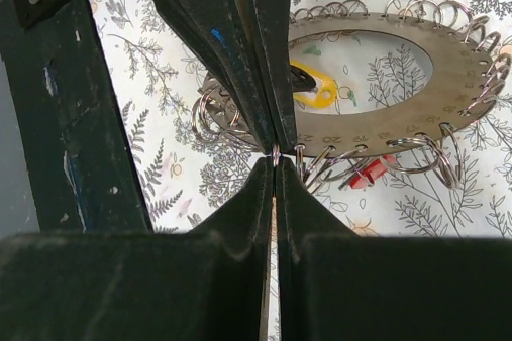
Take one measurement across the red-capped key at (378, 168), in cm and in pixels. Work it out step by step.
Actual size ≈ 3.2 cm
Edges: (351, 187), (395, 157)
Apparent size = √((395 − 351)² + (187 − 157)²) = 53 px
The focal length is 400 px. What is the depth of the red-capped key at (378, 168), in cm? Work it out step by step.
Depth = focal length × actual size / apparent size = 400 × 3.2 / 53 = 24.2 cm
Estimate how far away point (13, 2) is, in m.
0.40
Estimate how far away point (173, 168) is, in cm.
30.2
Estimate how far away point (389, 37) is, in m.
0.24
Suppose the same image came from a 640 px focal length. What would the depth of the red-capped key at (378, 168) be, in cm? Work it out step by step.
Depth = focal length × actual size / apparent size = 640 × 3.2 / 53 = 38.6 cm
